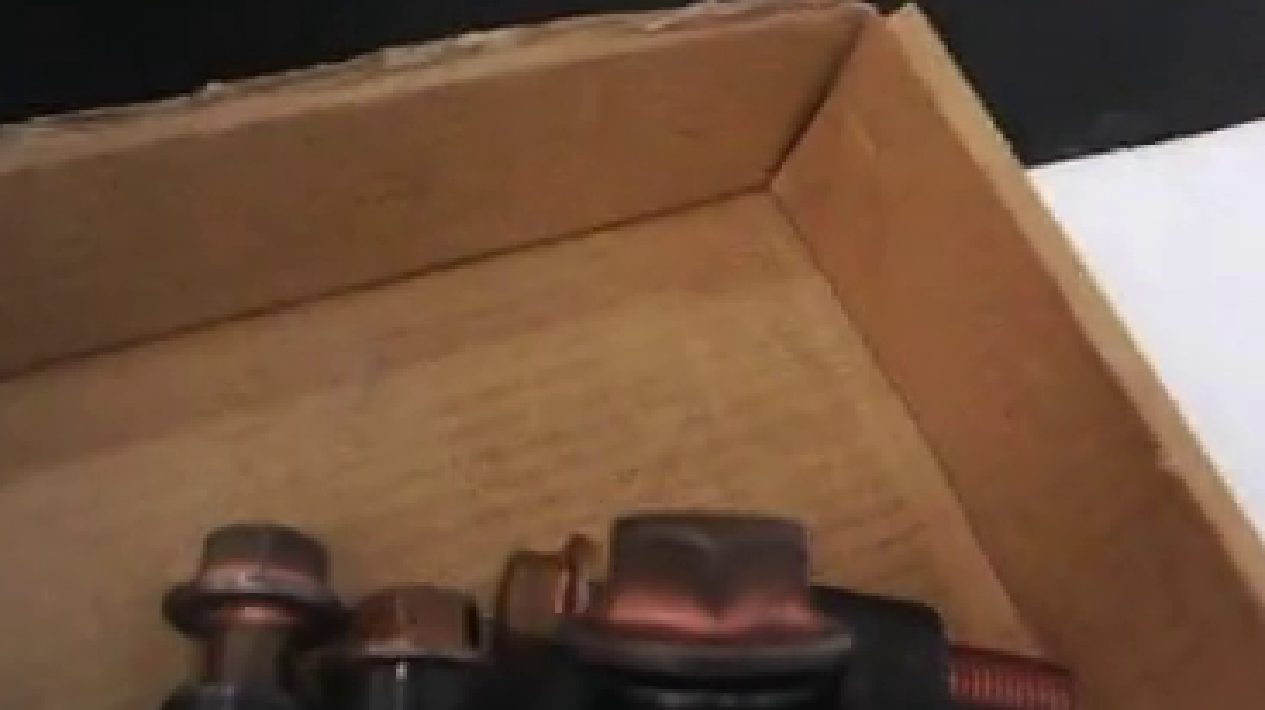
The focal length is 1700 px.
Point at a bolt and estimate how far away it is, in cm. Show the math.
Position in the image: (260, 601)
Opposite edges: (205, 647), (312, 540)
Apparent size = √((312 − 205)² + (647 − 540)²) = 151 px
Physical size ≈ 1.7 cm
Depth = focal length × physical size ÷ apparent size = 1700 × 1.7 ÷ 151 = 19.1 cm
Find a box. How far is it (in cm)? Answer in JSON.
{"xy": [453, 305], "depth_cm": 23.5}
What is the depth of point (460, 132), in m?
0.22
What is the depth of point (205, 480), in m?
0.21
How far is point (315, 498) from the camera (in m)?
0.21
